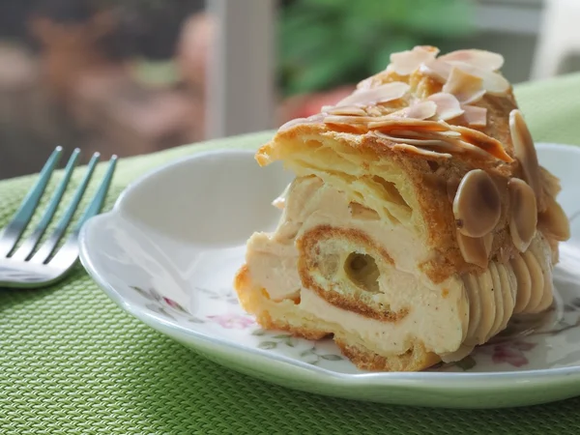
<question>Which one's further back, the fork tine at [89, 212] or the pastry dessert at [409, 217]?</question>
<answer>the fork tine</answer>
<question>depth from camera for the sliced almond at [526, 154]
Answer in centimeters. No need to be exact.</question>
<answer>35 cm</answer>
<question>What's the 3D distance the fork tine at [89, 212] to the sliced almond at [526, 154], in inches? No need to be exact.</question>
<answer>5 in</answer>
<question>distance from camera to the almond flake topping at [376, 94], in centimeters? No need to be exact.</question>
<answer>36 cm</answer>
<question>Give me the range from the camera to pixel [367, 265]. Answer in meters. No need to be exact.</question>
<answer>0.34 m</answer>
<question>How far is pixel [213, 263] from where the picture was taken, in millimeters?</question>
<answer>388 mm</answer>
